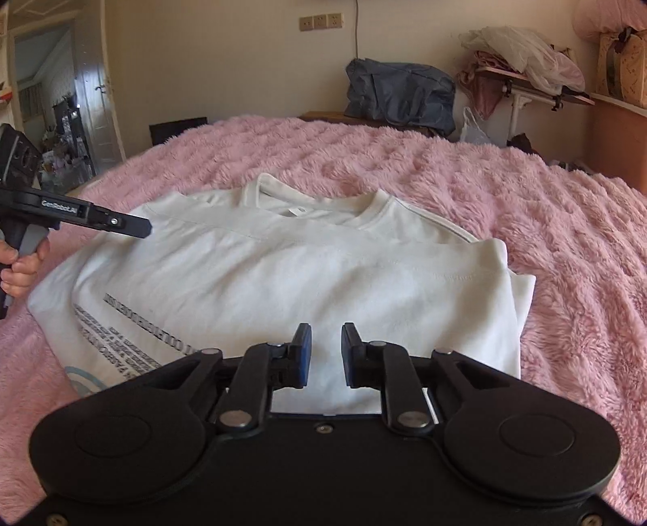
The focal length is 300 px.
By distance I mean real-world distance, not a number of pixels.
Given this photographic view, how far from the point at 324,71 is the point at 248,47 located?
560 millimetres

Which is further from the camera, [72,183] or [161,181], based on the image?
[72,183]

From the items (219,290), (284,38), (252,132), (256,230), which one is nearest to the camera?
(219,290)

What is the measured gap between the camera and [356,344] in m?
0.11

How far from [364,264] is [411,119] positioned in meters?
1.20

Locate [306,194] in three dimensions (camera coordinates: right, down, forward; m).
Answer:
(-0.025, -0.090, 0.397)

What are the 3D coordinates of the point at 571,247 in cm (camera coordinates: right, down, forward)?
(29.4, -1.6, 26.9)

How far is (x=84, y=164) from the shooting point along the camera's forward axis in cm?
343.1

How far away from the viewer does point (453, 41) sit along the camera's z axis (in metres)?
1.09

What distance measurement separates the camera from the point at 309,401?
0.16 m

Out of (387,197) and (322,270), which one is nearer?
(322,270)

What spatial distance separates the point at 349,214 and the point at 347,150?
0.957 ft

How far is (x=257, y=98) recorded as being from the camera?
1.70 metres

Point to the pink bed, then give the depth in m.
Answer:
[526, 194], 0.393 m

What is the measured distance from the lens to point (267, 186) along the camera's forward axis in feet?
1.34

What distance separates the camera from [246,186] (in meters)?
0.40

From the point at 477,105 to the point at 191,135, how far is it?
1279 mm

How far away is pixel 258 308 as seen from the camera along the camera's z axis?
0.22m
